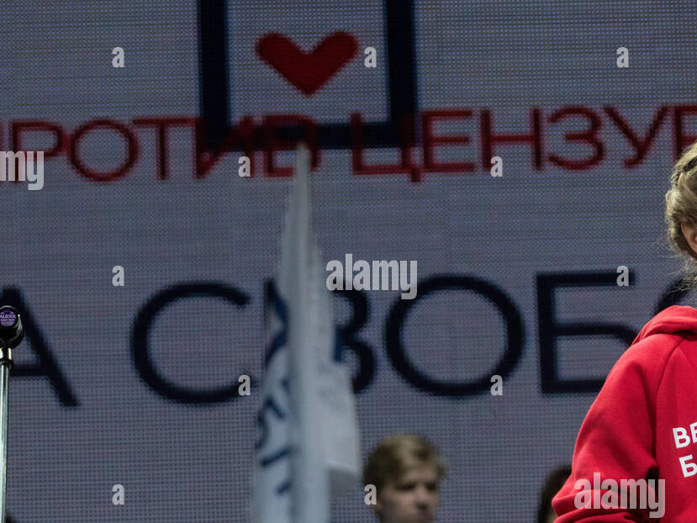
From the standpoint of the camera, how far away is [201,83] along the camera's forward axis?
11830 millimetres

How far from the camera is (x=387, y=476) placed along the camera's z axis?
10.9m

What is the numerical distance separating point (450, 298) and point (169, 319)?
1015mm

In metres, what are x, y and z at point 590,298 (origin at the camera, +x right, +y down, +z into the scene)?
(0.87, 0.13, 11.27)

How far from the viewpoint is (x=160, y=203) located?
38.0ft

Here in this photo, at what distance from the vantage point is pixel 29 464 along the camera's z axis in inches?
434

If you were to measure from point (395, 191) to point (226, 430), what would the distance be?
1139 millimetres

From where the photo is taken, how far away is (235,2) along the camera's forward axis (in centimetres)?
1196

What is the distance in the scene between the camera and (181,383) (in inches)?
443

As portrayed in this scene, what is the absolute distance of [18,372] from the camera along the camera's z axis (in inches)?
444

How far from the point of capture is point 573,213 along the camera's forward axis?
1148 centimetres

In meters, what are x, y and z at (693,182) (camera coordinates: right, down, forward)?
(0.50, -0.12, 4.55)

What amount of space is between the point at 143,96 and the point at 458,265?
1.41m

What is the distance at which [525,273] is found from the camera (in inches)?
446

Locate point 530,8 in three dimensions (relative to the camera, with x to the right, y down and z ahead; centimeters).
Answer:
(68, -95, 1183)

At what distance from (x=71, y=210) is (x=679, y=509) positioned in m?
7.49

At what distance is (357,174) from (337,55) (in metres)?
0.52

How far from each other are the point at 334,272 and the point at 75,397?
1034 millimetres
